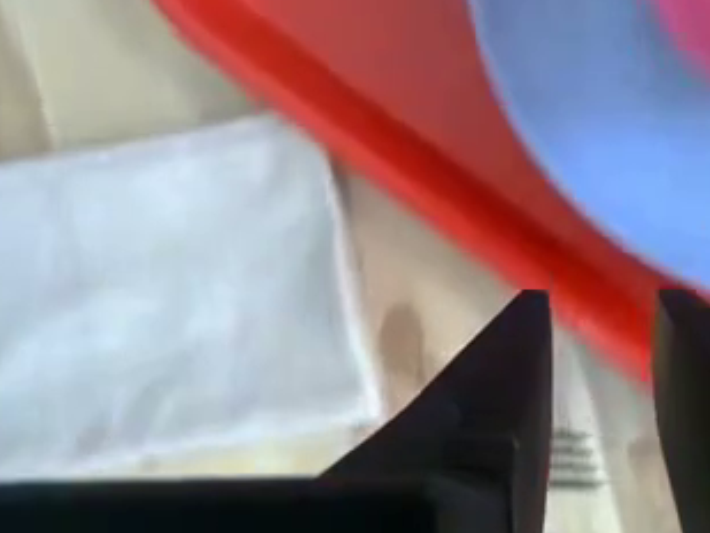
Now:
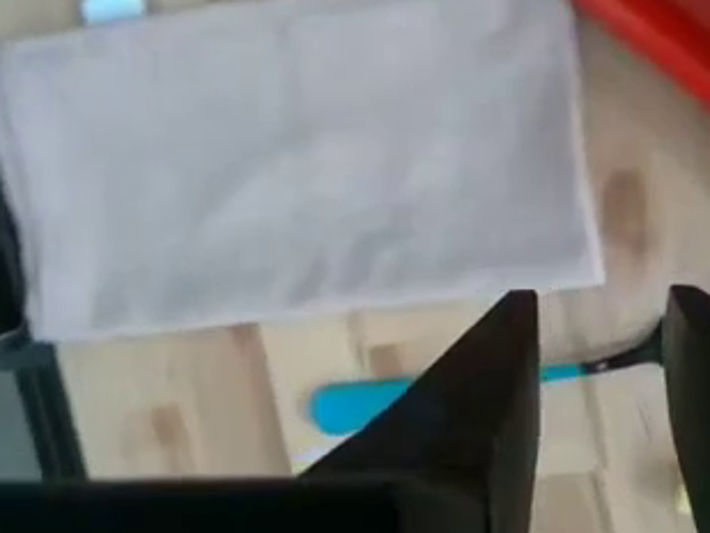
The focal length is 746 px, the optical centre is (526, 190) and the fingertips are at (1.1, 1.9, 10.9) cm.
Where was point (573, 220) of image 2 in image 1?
[348, 355]
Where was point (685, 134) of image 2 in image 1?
[452, 266]
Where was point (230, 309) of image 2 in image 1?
[13, 465]
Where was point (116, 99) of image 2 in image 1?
out of view
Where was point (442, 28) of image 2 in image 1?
[210, 180]
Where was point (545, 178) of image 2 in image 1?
[319, 317]
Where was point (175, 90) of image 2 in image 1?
out of view
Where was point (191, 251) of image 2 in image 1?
out of view
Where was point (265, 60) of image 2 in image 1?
[38, 218]
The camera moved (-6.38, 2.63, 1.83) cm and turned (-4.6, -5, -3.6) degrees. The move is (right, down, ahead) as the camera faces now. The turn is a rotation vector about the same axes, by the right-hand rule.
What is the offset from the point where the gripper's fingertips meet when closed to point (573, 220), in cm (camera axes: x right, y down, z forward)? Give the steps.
In image 1: (348, 355)
Lens distortion: small
Without the rotation = (348, 355) rotated by (4.6, 5, 3.6) degrees = (410, 282)
Shift in x = 410 - 573 = -163 px
Pixels from centre = 410 - 526 = -116 px
Depth = (focal length * move right - pixels from centre * move ahead) / shift = (746 * (-6.38) - (-116) * 1.83) / (-163) = (-4759.48 - (-212.28)) / (-163) = -4547.2 / (-163) = 27.9 cm
Right of the camera = (x - centre x) * depth / focal length = (573 - 526) * 27.9 / 746 = 1.8 cm
Down from the camera = (y - centre y) * depth / focal length = (220 - 190) * 27.9 / 746 = 1.1 cm
Offset = (right, down, depth) - fingertips = (1.8, 1.1, 27.9) - (1.1, 1.9, 10.9) = (0.7, -0.8, 17.0) cm
Would the fingertips close on that exact spot? no
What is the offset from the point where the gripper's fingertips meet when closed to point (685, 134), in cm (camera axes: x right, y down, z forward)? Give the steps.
In image 1: (452, 266)
Lens distortion: small
Without the rotation = (452, 266) rotated by (4.6, 5, 3.6) degrees = (515, 203)
Shift in x = 515 - 685 = -170 px
Pixels from centre = 515 - 526 = -11 px
Depth = (focal length * move right - pixels from centre * move ahead) / shift = (746 * (-6.38) - (-11) * 1.83) / (-170) = (-4759.48 - (-20.13)) / (-170) = -4739.35 / (-170) = 27.9 cm
Right of the camera = (x - centre x) * depth / focal length = (685 - 526) * 27.9 / 746 = 5.9 cm
Down from the camera = (y - centre y) * depth / focal length = (134 - 190) * 27.9 / 746 = -2.1 cm
Offset = (right, down, depth) - fingertips = (5.9, -2.1, 27.9) - (1.1, 1.9, 10.9) = (4.8, -4.0, 17.0) cm
Would the fingertips close on that exact spot? no
